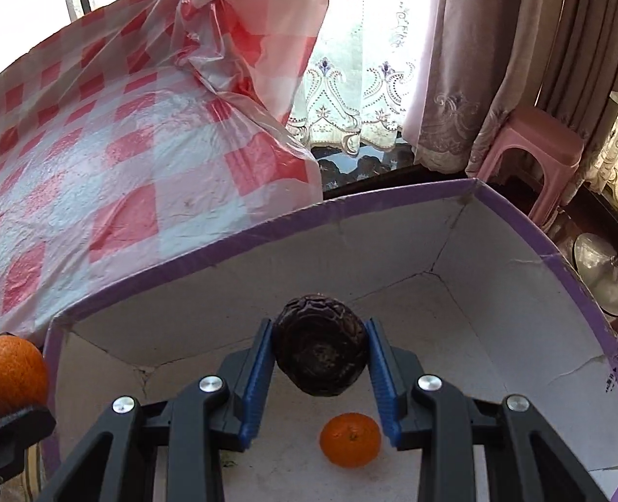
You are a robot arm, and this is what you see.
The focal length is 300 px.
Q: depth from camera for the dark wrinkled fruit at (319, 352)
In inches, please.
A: 4.1in
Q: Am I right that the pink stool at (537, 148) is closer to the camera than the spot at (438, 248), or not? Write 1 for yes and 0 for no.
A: 0
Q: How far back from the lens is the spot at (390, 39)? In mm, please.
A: 747mm
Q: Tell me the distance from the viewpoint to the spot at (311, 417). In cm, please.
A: 20.2cm
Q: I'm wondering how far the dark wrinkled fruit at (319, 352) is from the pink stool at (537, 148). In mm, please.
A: 949mm
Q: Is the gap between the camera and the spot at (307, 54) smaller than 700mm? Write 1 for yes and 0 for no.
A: 1
